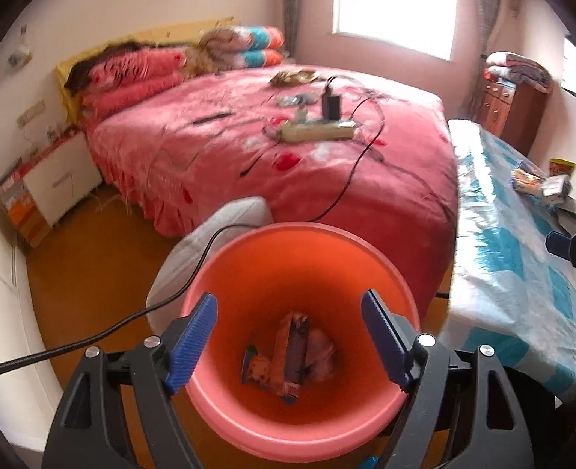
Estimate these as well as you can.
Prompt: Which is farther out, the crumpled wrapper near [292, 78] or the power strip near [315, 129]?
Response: crumpled wrapper

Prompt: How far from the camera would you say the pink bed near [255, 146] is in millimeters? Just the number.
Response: 450

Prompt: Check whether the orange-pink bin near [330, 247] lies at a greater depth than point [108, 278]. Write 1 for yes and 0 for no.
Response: 0

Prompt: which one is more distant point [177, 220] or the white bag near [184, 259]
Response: point [177, 220]

